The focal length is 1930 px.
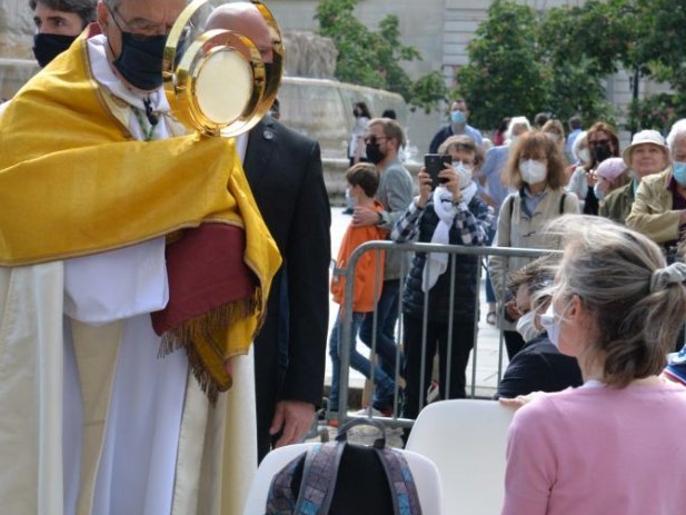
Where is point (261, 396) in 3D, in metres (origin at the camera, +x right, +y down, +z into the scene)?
(-0.23, 0.40, 5.55)

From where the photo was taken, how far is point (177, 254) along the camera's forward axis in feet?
15.7

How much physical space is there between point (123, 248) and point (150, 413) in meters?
0.46

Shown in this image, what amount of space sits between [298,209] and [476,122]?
1775 inches

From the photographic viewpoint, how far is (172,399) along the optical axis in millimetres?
4898

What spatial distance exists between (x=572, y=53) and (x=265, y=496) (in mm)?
40973

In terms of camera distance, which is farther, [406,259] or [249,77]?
[406,259]

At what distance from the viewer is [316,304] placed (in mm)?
5464

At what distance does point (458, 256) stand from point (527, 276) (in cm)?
471

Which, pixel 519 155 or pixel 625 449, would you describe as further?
pixel 519 155

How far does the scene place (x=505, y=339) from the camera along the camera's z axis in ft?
37.9

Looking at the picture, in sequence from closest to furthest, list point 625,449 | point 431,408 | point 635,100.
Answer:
point 625,449 → point 431,408 → point 635,100

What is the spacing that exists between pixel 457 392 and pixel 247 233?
21.0 feet

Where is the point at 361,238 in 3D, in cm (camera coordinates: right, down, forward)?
(13, -13, 1291)

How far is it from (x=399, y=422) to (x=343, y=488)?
5167 mm

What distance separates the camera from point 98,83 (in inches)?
190

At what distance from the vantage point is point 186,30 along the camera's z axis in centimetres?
474

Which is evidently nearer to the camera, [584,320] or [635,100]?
[584,320]

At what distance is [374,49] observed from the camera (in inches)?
2283

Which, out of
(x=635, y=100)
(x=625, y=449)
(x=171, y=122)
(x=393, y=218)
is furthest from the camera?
(x=635, y=100)

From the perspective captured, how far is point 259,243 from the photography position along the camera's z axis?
4.86 metres

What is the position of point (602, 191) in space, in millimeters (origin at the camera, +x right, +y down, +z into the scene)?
(1802, -457, 13348)

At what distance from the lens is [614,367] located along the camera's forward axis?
4225 mm
